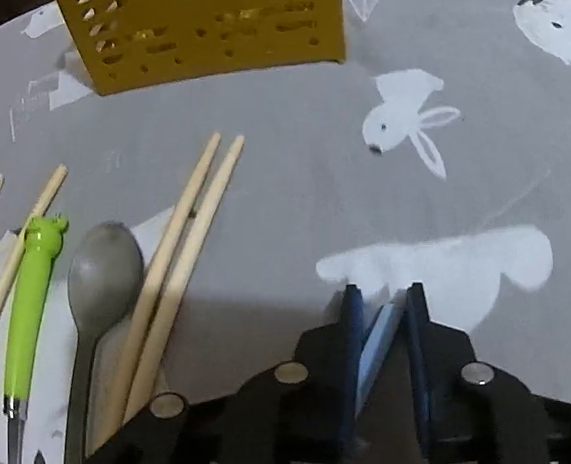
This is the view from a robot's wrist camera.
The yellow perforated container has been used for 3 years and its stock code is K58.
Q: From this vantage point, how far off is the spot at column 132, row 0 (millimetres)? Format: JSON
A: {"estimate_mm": 170}
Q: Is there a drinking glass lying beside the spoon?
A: No, there isn't.
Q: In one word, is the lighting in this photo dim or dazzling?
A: Dim
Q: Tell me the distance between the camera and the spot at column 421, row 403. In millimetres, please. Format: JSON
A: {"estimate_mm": 75}
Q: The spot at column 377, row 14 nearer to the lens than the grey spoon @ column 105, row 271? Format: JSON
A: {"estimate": false}
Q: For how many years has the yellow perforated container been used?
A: The yellow perforated container has been used for 3 years.
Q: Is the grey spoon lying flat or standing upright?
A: The grey spoon is lying flat on the cloth.
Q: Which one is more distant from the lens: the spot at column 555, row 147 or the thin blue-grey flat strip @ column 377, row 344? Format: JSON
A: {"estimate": "spot at column 555, row 147"}
